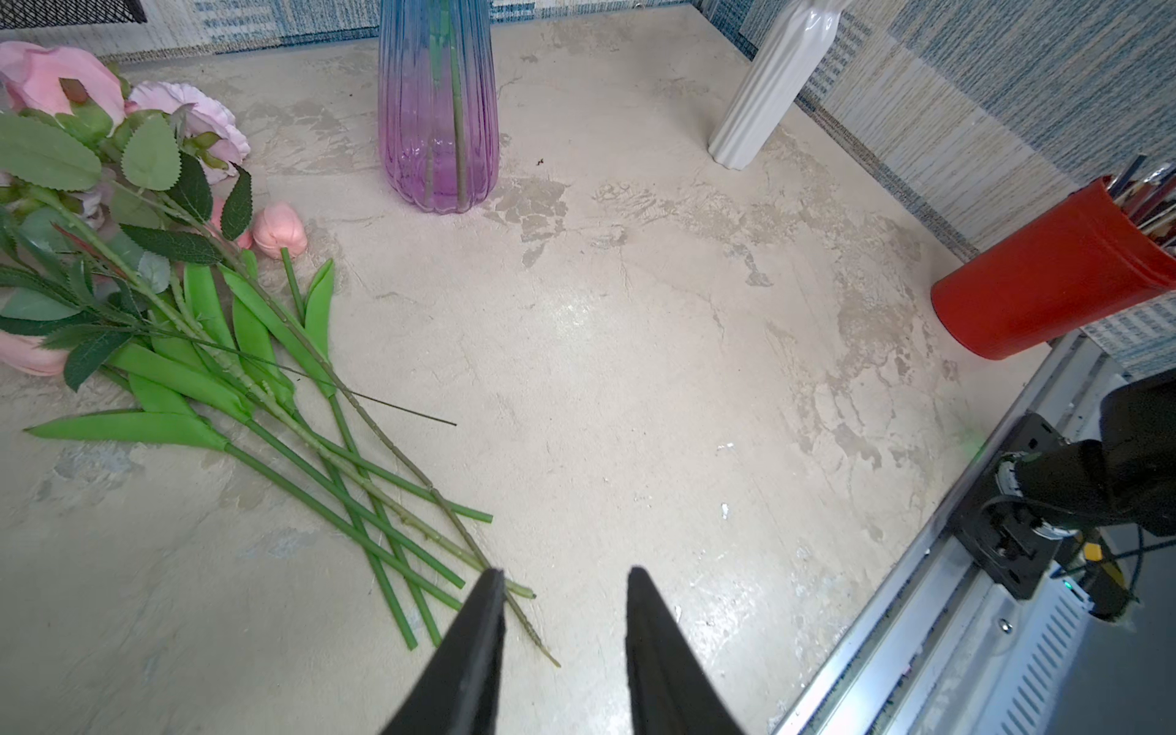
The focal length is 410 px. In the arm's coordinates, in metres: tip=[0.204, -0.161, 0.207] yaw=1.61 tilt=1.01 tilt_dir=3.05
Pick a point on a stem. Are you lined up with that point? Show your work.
Stem: at (234, 450)
Where the gripper would land if it went straight down: (506, 605)
Error right in the picture ≈ -0.175 m
Error up in the picture ≈ 0.080 m
Picture right, in the arm's axes = (cos(yaw), sin(yaw)) = (cos(1.61), sin(1.61)) = (-0.039, 0.999)
Picture up, in the arm's axes = (-sin(yaw), cos(yaw)) = (-0.999, -0.039)
Move = error right · picture right + error up · picture up = -0.175 · (-0.039, 0.999) + 0.080 · (-0.999, -0.039) = (-0.073, -0.178) m
Goal = tip + move = (0.204, -0.161) + (-0.073, -0.178) = (0.131, -0.339) m
Distance to move = √((-0.073)² + (-0.178)²) = 0.192 m
Lined up (within 0.02 m)? 0.192 ≥ 0.02, so no
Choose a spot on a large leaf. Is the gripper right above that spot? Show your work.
Large leaf: at (153, 151)
Where the gripper would land if it went straight down: (506, 605)
Error right in the picture ≈ -0.253 m
Error up in the picture ≈ 0.241 m
Picture right, in the arm's axes = (cos(yaw), sin(yaw)) = (cos(1.61), sin(1.61)) = (-0.039, 0.999)
Picture up, in the arm's axes = (-sin(yaw), cos(yaw)) = (-0.999, -0.039)
Move = error right · picture right + error up · picture up = -0.253 · (-0.039, 0.999) + 0.241 · (-0.999, -0.039) = (-0.231, -0.262) m
Goal = tip + move = (0.204, -0.161) + (-0.231, -0.262) = (-0.027, -0.423) m
Distance to move = √((-0.231)² + (-0.262)²) = 0.349 m
Lined up (within 0.02 m)? 0.349 ≥ 0.02, so no
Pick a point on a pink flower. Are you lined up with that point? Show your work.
Pink flower: at (153, 95)
Where the gripper would land if it went straight down: (506, 605)
Error right in the picture ≈ -0.280 m
Error up in the picture ≈ 0.300 m
Picture right, in the arm's axes = (cos(yaw), sin(yaw)) = (cos(1.61), sin(1.61)) = (-0.039, 0.999)
Picture up, in the arm's axes = (-sin(yaw), cos(yaw)) = (-0.999, -0.039)
Move = error right · picture right + error up · picture up = -0.280 · (-0.039, 0.999) + 0.300 · (-0.999, -0.039) = (-0.289, -0.291) m
Goal = tip + move = (0.204, -0.161) + (-0.289, -0.291) = (-0.085, -0.452) m
Distance to move = √((-0.289)² + (-0.291)²) = 0.410 m
Lined up (within 0.02 m)? 0.410 ≥ 0.02, so no
